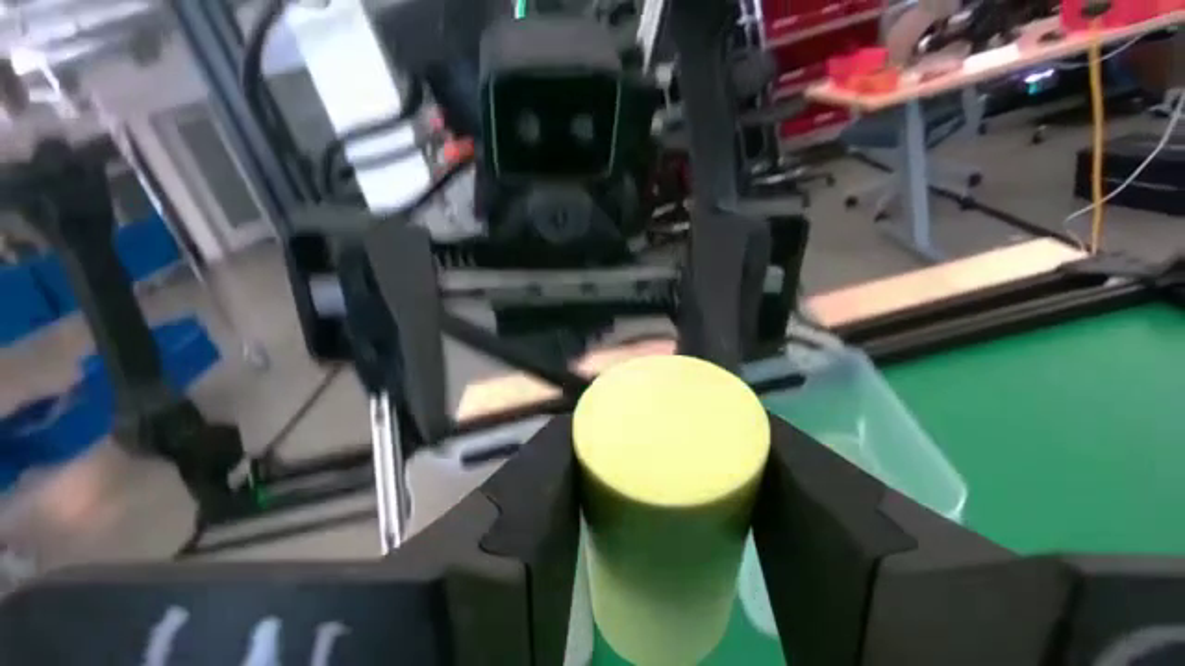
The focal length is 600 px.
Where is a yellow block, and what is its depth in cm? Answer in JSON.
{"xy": [669, 422], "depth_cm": 9.1}
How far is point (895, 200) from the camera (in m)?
3.074
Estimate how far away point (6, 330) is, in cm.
202.3
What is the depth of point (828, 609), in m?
0.070
